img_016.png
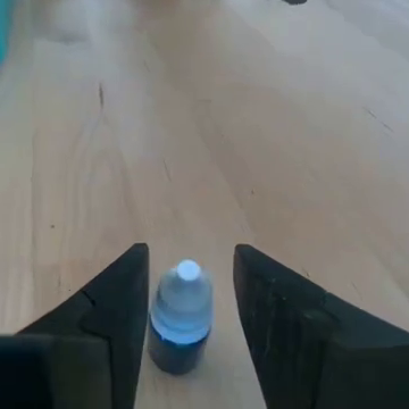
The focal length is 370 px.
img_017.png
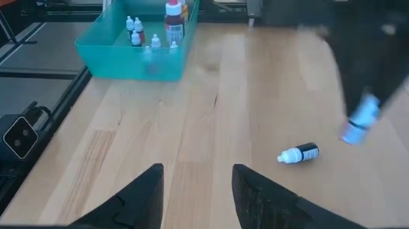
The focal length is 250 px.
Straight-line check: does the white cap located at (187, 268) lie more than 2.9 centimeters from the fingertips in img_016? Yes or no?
no
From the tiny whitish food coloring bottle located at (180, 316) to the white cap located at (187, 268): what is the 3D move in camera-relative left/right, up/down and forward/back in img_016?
0.2 centimeters to the right, 1.3 centimeters up, 0.2 centimeters back
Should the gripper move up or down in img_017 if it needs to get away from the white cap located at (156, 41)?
down
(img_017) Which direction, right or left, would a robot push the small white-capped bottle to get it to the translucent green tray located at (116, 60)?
left
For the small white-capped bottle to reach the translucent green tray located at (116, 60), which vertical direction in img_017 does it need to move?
up
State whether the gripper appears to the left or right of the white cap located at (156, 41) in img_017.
right
